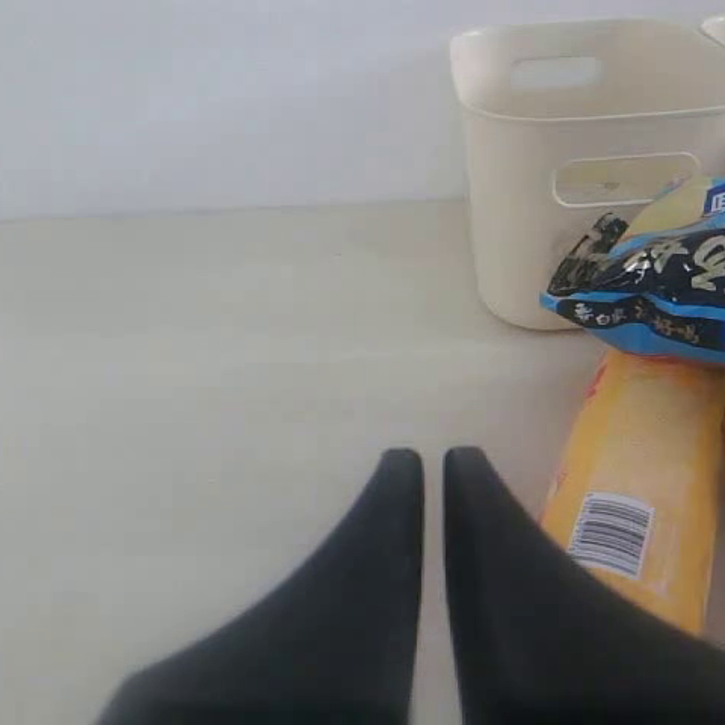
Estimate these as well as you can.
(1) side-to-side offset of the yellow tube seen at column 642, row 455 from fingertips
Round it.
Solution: right by 3 in
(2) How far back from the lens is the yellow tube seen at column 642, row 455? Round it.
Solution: 11 in
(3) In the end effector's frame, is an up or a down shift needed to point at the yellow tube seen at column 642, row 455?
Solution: down
